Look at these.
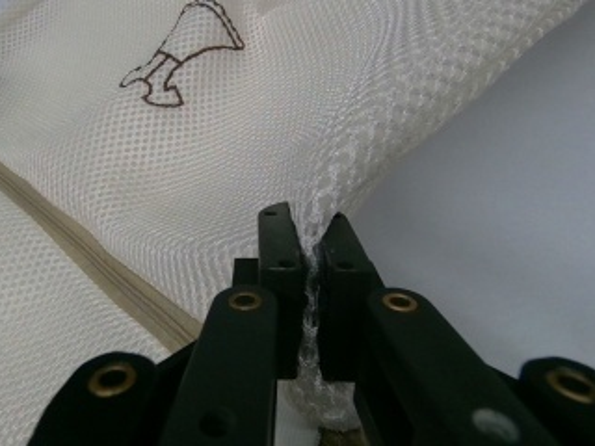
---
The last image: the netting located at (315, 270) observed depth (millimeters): 93
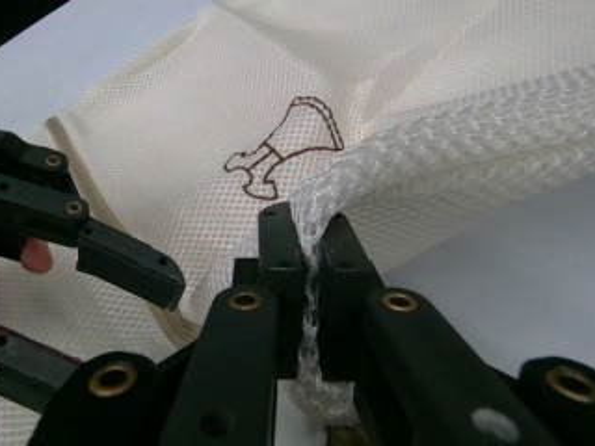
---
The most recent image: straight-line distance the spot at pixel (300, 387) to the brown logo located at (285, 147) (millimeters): 178
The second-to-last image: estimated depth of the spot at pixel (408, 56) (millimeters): 138
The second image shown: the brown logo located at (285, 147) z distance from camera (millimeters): 247
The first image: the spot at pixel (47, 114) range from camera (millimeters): 239
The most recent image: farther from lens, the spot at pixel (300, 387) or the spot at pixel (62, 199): spot at pixel (62, 199)
